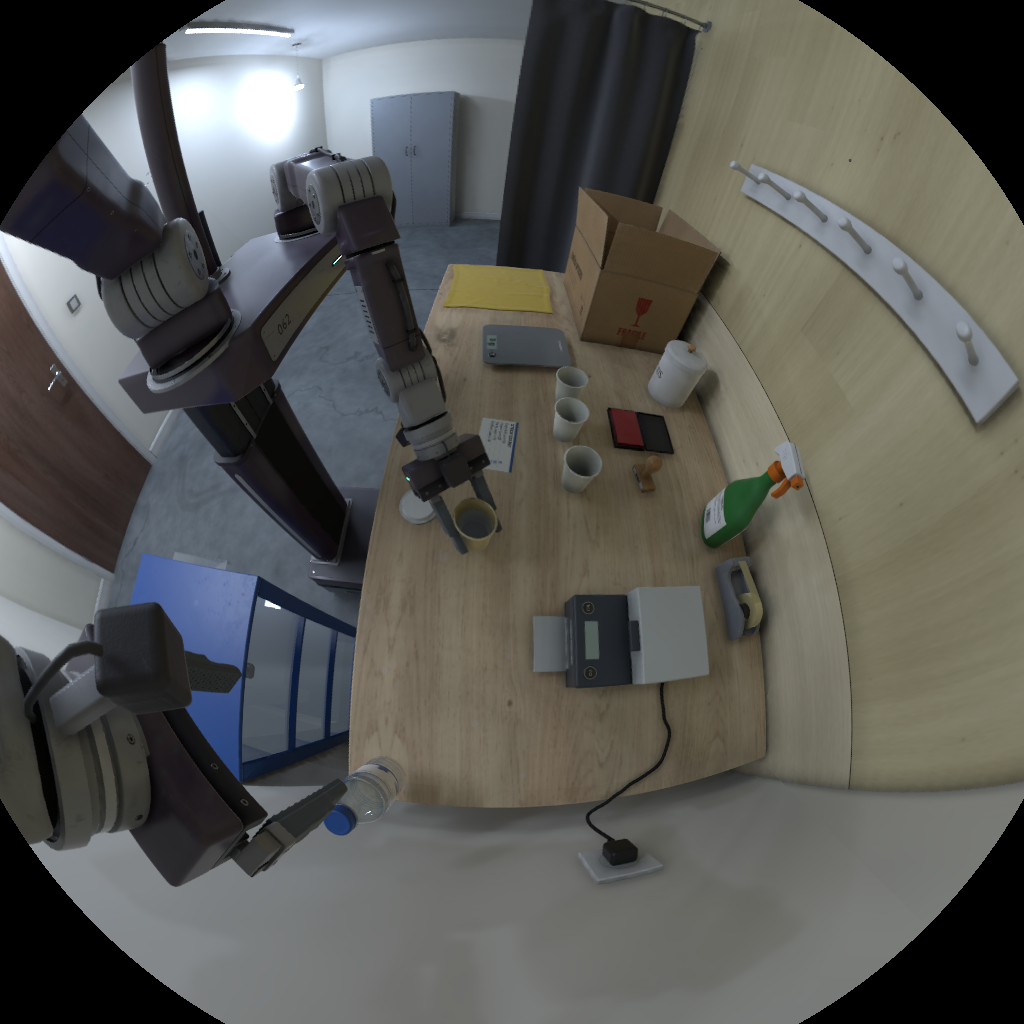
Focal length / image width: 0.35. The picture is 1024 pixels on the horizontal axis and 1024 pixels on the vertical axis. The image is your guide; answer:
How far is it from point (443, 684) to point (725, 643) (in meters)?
0.508

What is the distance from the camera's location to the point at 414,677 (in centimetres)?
48.5

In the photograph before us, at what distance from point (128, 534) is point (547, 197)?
9.548ft

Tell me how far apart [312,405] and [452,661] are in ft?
6.248

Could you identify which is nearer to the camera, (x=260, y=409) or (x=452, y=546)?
(x=452, y=546)

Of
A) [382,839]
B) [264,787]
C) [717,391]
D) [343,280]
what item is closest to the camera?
[382,839]

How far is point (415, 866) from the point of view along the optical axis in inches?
10.35

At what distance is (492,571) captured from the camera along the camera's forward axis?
0.575 m

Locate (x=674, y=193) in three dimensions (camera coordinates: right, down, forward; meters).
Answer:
(0.561, -1.099, 0.774)

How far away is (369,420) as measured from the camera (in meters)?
1.783

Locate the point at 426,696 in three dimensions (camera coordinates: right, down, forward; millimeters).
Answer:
(-129, 278, 474)

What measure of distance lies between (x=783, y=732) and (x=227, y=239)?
13.343 ft

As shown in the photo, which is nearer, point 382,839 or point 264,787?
point 382,839

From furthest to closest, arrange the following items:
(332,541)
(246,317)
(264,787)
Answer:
(332,541)
(264,787)
(246,317)

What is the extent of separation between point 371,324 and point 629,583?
0.557 metres

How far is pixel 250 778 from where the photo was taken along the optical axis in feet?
1.240

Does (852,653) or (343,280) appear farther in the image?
(343,280)

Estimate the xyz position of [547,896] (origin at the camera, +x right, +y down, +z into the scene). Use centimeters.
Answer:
(3.8, 40.8, 21.3)

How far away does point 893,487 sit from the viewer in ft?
0.947

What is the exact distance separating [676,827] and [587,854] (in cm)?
16.2

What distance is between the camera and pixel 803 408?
0.473 meters

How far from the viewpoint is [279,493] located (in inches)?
30.27

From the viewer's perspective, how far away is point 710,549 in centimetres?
63.3
